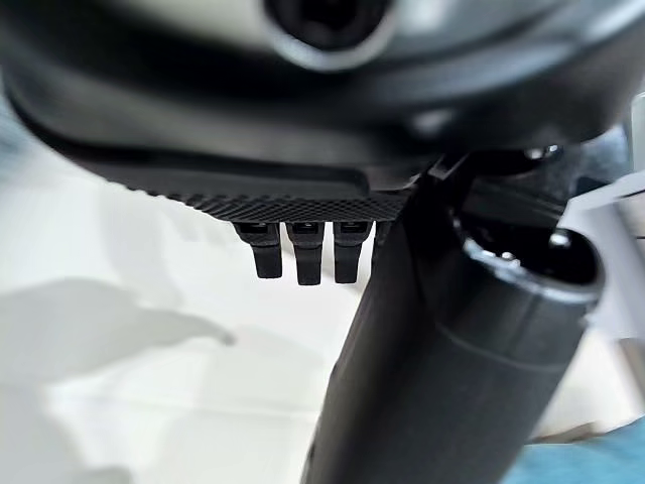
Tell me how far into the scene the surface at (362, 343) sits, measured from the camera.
81 mm

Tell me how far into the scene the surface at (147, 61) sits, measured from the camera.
43 mm

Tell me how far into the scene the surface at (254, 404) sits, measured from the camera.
263 mm

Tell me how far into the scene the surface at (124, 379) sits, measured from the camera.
205 mm

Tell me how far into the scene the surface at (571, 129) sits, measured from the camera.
52 mm

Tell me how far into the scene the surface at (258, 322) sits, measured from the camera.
281 mm

